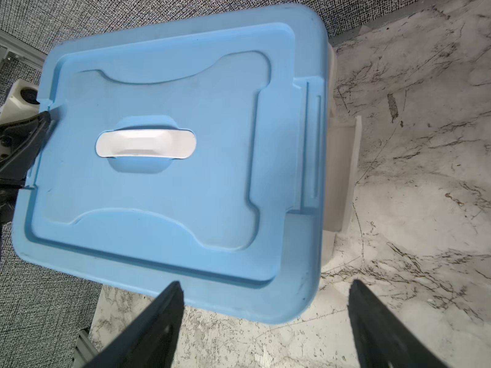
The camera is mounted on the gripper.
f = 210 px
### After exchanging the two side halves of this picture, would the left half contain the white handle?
No

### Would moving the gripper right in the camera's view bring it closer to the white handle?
No

